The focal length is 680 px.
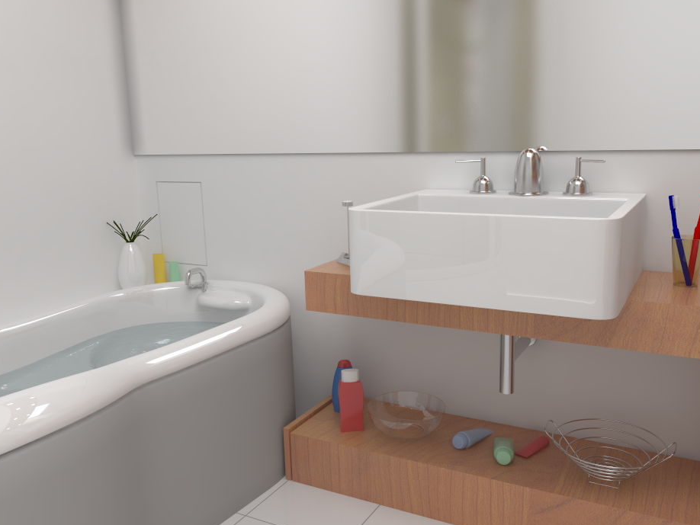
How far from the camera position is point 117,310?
2425 mm

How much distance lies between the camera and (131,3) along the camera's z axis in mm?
2608

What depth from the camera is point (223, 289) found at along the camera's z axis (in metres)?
2.52

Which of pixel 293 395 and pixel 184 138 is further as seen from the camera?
pixel 184 138

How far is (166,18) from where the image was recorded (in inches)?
100

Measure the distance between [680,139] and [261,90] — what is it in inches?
53.7

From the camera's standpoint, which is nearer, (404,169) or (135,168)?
(404,169)

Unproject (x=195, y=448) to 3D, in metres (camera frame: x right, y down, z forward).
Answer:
(-0.43, 0.51, 1.86)

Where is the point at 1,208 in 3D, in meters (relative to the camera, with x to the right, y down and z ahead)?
(-1.17, -0.18, 2.26)

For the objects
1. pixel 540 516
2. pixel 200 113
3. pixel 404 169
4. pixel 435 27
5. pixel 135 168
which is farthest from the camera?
pixel 135 168

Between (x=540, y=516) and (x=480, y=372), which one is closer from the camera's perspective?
(x=540, y=516)

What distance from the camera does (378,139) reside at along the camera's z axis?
2.21 meters

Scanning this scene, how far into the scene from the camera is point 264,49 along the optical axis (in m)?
2.36

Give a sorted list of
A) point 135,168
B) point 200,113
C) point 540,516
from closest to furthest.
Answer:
point 540,516
point 200,113
point 135,168

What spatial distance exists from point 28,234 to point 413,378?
143 cm

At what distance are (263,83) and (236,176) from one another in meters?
0.36

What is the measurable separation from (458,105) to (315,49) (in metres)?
0.54

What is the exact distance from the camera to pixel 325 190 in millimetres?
2356

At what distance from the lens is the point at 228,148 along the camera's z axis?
2515 millimetres

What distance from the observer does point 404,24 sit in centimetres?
210

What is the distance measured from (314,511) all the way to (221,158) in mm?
1311

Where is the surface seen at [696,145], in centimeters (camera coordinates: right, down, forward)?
(91, -31, 178)

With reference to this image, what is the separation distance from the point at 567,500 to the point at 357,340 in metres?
0.91
